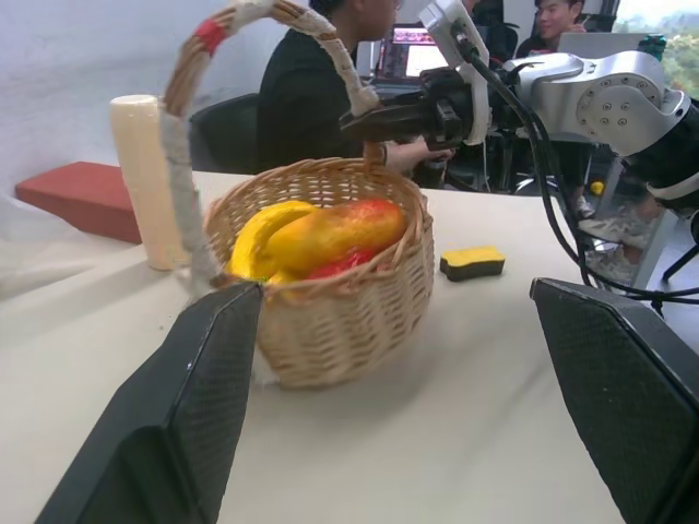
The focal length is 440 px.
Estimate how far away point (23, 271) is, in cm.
53.0
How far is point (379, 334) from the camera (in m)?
0.313
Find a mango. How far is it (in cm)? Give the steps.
Position in the image: (319, 239)
Edges: (271, 255), (403, 213)
Apparent size = √((403 − 271)² + (255 − 213)²) = 139 px
Physical size ≈ 11.2 cm
Depth = focal length × physical size ÷ apparent size = 440 × 11.2 ÷ 139 = 35.5 cm
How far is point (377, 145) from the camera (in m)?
0.372
